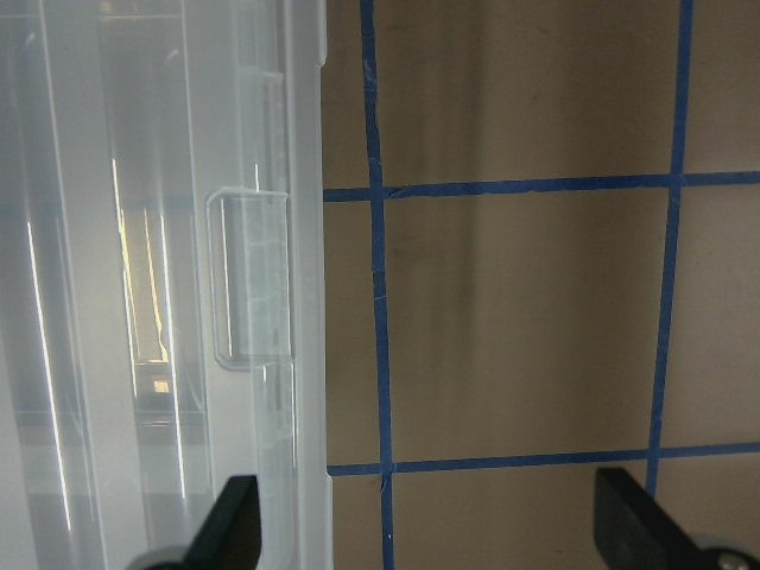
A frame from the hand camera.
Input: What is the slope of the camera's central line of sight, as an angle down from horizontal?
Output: About 77 degrees.
